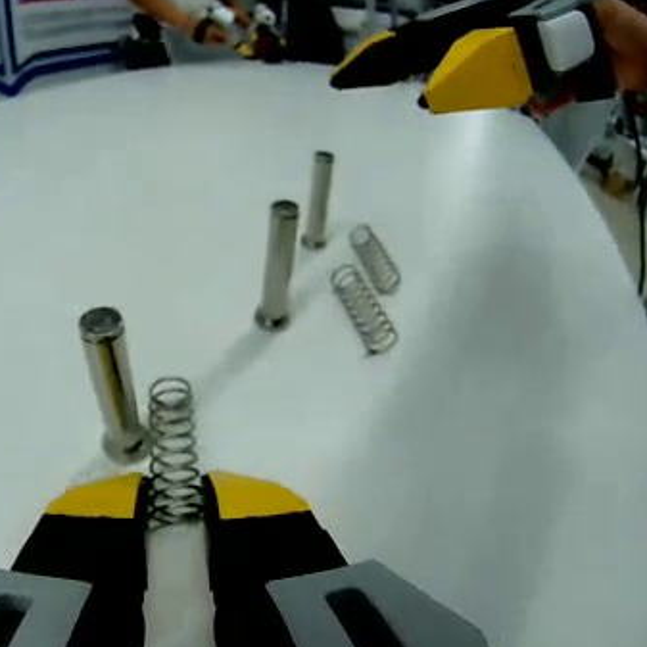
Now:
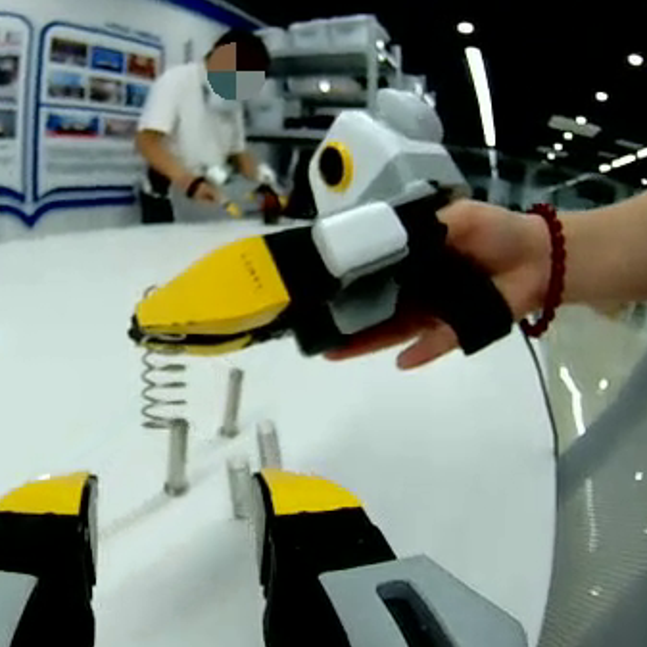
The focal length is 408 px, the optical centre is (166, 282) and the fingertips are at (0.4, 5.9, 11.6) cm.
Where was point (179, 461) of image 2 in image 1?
[279, 273]
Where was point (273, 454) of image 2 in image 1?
[378, 265]
